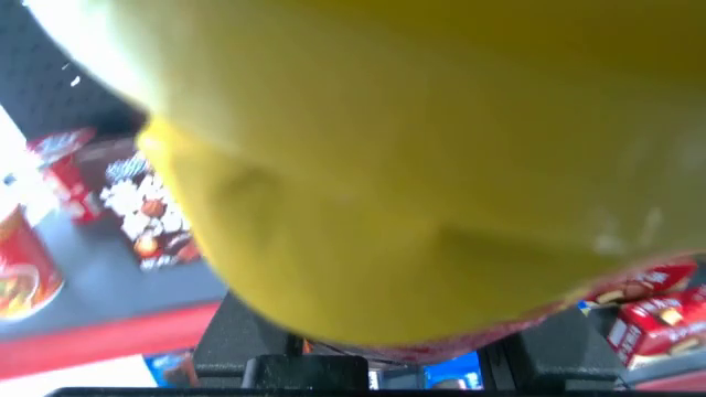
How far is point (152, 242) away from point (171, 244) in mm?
18

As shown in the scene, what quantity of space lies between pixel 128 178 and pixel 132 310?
13.6cm

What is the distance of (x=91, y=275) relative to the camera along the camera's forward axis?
1.330 feet

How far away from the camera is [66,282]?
40.1 cm

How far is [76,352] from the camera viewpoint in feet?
1.151

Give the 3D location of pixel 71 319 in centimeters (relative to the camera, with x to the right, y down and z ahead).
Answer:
(-28.6, 12.0, 36.3)

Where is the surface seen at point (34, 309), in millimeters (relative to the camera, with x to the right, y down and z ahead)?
(-332, 113, 373)

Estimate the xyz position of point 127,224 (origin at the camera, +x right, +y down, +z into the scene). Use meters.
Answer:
(-0.227, 0.023, 0.363)

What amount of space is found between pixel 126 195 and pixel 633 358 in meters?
0.796

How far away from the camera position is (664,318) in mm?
606

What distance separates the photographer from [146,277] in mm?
396

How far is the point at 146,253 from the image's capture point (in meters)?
0.386

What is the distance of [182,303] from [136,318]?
0.045 metres

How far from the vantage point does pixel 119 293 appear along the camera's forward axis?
38.1cm

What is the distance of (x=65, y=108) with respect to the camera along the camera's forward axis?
0.518 metres

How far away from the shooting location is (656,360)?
24.87 inches
